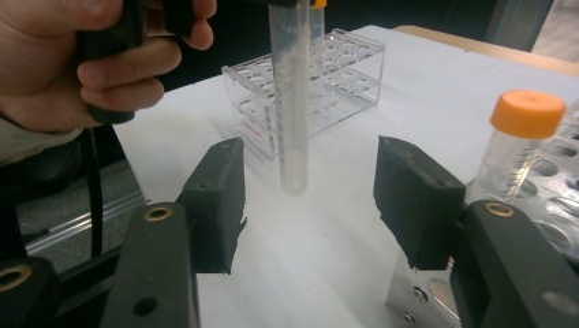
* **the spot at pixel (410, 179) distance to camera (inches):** 3.3
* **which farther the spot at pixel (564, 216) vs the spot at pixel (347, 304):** spot at pixel (347, 304)
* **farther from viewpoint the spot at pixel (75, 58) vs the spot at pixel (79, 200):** spot at pixel (79, 200)
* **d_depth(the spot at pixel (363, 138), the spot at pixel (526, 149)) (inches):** 7.7
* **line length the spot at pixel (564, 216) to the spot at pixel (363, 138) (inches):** 7.5
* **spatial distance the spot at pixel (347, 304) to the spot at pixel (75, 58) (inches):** 8.4
